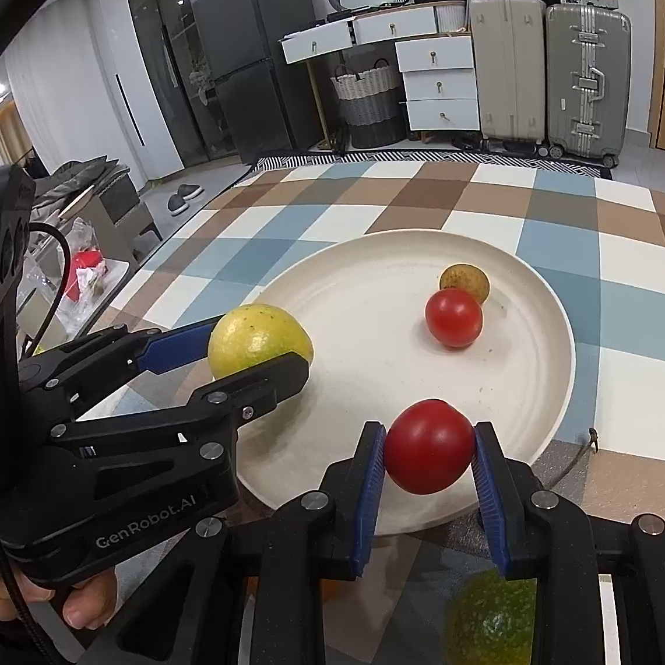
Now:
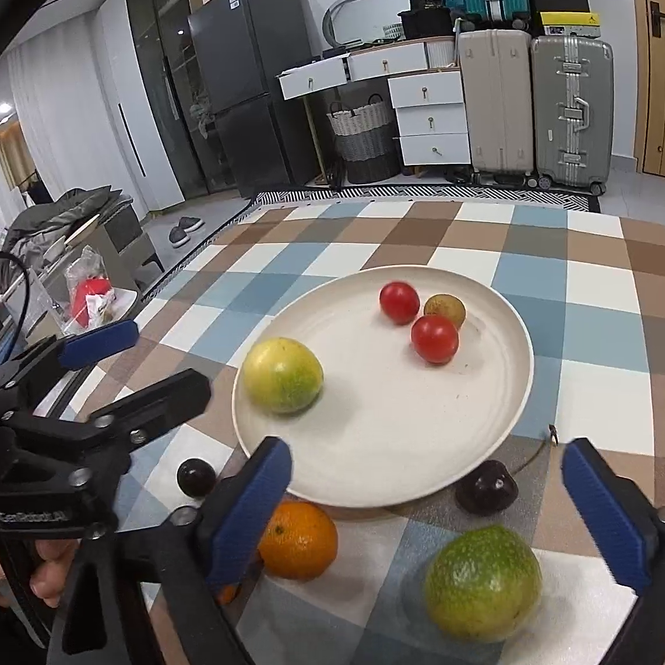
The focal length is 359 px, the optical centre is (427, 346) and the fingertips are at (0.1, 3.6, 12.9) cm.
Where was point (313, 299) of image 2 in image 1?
[310, 267]
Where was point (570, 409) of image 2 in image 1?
[609, 408]
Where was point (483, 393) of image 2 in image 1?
[511, 386]
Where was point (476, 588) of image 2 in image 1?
[512, 649]
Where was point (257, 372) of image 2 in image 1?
[228, 347]
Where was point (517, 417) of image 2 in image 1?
[558, 422]
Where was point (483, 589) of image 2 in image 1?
[521, 650]
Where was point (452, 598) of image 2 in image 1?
[482, 659]
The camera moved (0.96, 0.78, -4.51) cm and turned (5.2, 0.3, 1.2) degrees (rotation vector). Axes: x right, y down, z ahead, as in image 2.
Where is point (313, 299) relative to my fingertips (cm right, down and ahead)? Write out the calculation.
Same point in image 1: (310, 267)
Lens distortion: small
Corrected for the turn = (310, 267) rotated by (-5.2, -0.3, -1.2) degrees = (308, 303)
Parallax in x = 308 - 313 = -5 px, too small to triangulate
Depth by eye ≈ 30.7 cm
Right of the camera ≈ -10.2 cm
Down from the camera ≈ -4.2 cm
From the fingertips = (right, down, depth) - fingertips = (-10.2, -4.2, 30.7) - (0.1, 3.6, 12.9) = (-10.3, -7.8, 17.8) cm
Between the fingers? no
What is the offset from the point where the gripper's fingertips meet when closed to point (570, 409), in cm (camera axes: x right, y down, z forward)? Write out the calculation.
Same point in image 1: (609, 408)
Lens distortion: too large to triangulate
Depth by eye ≈ 23.2 cm
Right of the camera ≈ 9.9 cm
Down from the camera ≈ 4.4 cm
From the fingertips = (right, down, depth) - fingertips = (9.9, 4.4, 23.2) - (0.1, 3.6, 12.9) = (9.8, 0.8, 10.3) cm
Between the fingers? no
